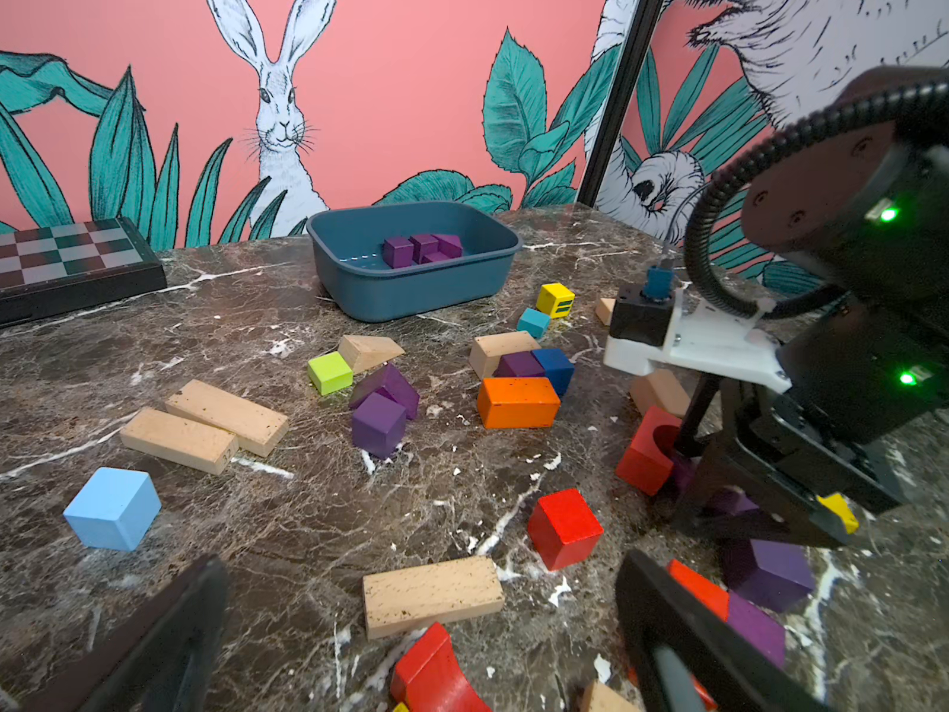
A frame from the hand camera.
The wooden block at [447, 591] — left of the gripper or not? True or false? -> False.
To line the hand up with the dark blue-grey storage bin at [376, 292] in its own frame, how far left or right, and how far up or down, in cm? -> 4.4 centimetres left; 5.0 centimetres down.
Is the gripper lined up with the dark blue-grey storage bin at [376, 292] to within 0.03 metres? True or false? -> False.
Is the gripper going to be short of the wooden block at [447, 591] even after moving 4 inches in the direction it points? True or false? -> False.
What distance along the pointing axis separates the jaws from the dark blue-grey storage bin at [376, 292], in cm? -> 32.2 centimetres forward.
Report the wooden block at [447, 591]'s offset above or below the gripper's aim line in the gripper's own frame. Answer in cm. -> 11.9 centimetres down.
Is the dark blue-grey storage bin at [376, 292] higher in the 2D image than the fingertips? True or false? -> True.
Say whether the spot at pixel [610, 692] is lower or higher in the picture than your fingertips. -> Lower.
